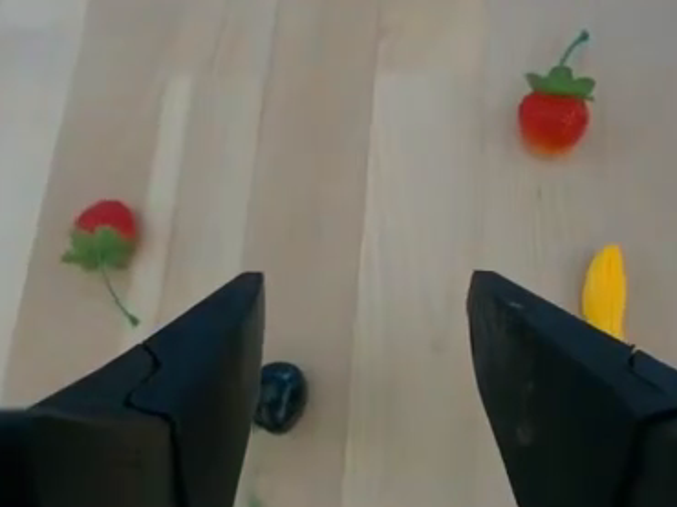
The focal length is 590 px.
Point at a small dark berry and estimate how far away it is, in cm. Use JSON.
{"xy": [280, 394], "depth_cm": 21.0}
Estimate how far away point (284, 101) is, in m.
0.262
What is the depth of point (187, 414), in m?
0.062
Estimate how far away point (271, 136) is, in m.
0.257
